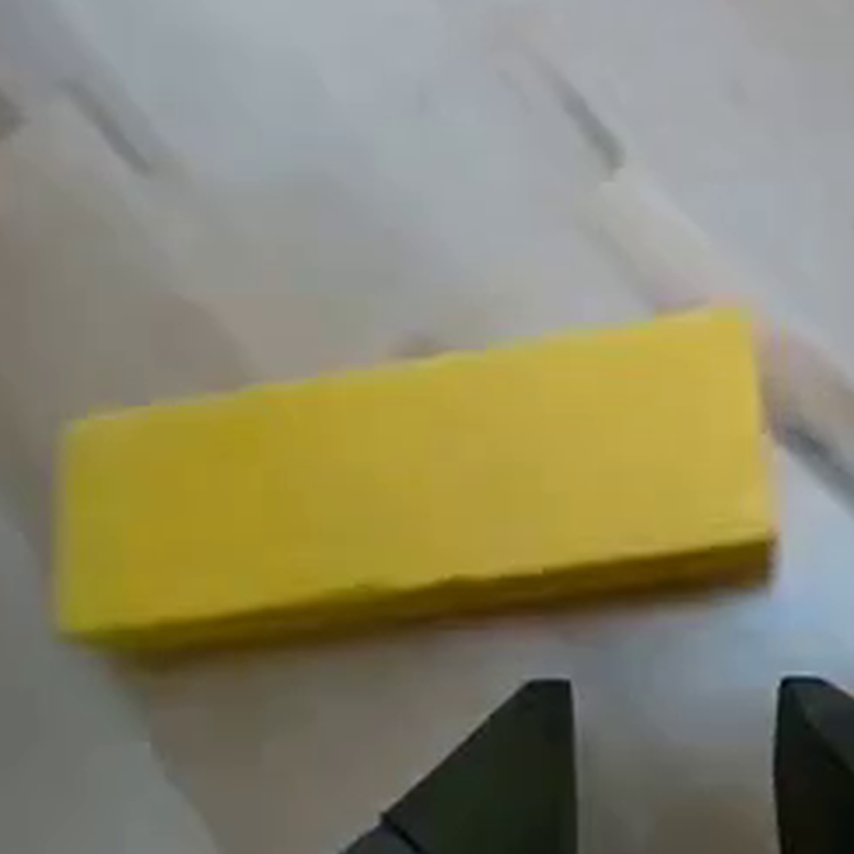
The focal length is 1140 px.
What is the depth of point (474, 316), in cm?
13.7
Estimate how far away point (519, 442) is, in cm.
11.7
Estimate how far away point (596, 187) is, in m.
0.14
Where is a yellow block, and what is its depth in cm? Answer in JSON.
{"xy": [530, 474], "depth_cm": 11.6}
